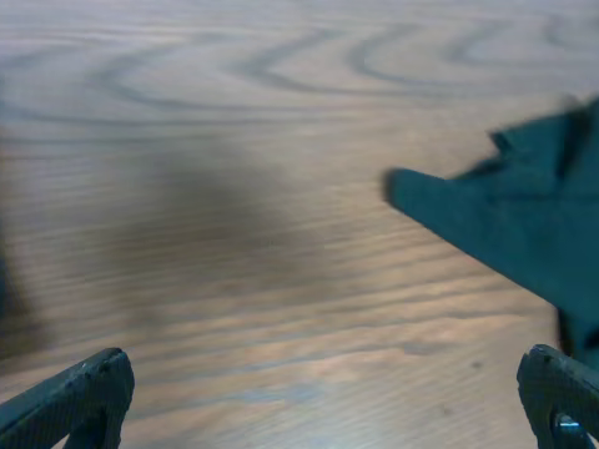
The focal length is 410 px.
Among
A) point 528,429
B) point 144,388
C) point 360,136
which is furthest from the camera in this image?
point 360,136

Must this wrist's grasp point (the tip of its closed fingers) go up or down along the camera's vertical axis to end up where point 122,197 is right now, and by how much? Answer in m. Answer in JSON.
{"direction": "up", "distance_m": 0.052}

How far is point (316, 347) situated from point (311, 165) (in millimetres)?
134

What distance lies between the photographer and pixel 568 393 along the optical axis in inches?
2.89

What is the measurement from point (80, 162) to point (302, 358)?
19.5cm

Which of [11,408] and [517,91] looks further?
[517,91]

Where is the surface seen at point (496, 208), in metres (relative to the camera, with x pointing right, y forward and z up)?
(0.158, 0.314, 0.013)

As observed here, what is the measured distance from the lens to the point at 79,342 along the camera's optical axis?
0.776 ft

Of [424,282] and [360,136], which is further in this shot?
[360,136]

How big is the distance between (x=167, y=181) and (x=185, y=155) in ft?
0.079

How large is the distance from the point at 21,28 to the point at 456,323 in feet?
1.262

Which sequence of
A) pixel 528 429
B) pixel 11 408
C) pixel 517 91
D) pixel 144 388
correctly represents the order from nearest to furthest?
pixel 11 408
pixel 144 388
pixel 528 429
pixel 517 91

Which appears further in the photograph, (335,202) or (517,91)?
(517,91)

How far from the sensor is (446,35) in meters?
0.396

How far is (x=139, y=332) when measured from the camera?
0.799 ft

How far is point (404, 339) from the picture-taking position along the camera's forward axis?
10.50 inches

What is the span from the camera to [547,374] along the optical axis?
81 mm

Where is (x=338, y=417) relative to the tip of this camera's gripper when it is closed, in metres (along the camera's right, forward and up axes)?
(0.018, 0.146, -0.082)

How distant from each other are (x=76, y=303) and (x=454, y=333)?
24.1 centimetres

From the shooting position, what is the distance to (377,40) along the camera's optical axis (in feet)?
1.233

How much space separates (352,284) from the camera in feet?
0.906

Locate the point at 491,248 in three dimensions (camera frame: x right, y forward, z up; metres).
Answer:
(0.148, 0.302, -0.019)

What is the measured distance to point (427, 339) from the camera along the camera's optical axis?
0.269 m

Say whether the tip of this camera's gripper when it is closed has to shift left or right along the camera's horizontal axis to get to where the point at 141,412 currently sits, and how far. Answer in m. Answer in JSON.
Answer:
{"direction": "left", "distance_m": 0.092}

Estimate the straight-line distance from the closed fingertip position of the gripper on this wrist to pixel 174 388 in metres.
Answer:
0.170

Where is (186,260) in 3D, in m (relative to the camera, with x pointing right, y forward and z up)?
(-0.072, 0.265, -0.023)

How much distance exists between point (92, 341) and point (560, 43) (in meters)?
0.523
